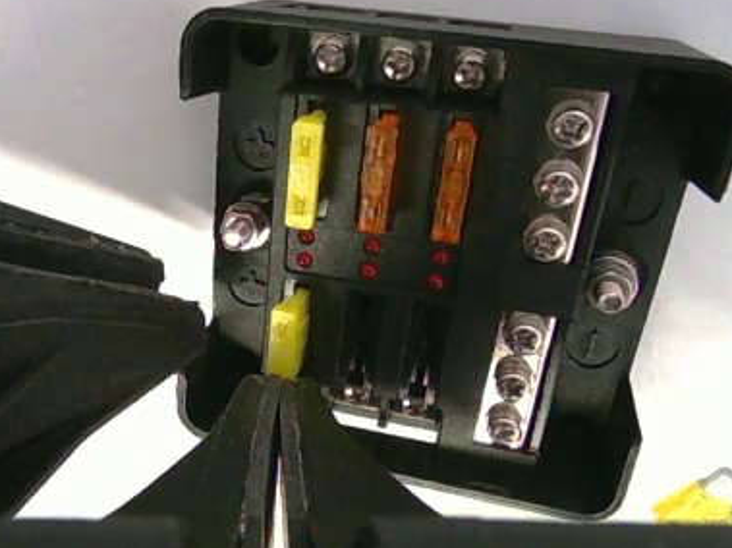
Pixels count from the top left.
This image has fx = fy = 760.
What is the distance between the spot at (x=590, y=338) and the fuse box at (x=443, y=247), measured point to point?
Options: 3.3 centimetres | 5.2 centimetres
3.3 centimetres
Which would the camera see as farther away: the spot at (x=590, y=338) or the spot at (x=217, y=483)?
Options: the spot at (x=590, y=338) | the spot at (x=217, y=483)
the spot at (x=590, y=338)
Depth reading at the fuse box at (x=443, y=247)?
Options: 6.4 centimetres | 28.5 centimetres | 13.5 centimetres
13.5 centimetres
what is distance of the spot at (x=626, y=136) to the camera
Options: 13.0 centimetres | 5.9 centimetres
13.0 centimetres
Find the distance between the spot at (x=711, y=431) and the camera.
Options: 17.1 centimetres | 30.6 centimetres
17.1 centimetres
